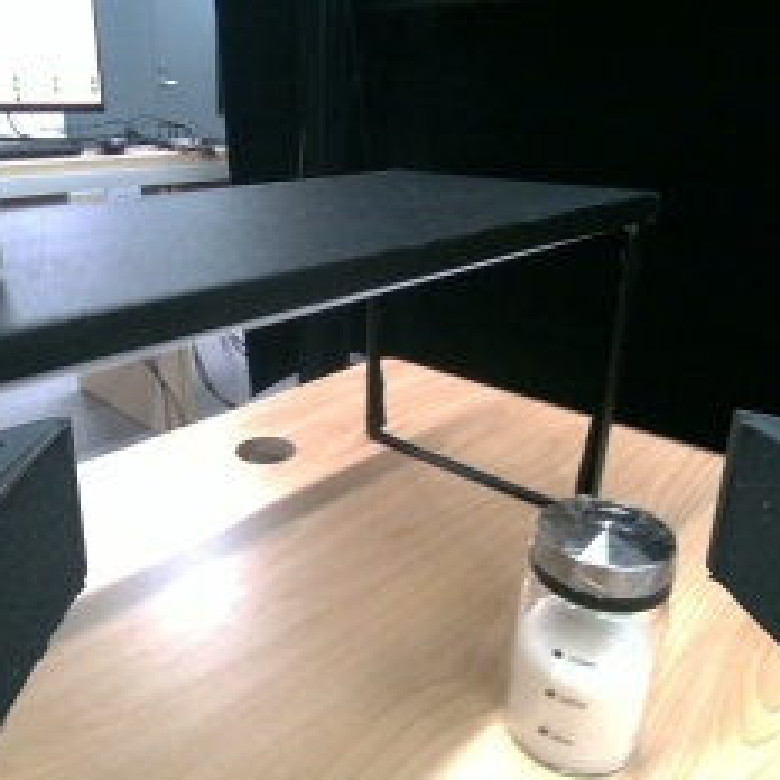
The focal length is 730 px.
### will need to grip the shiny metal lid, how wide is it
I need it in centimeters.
5.8

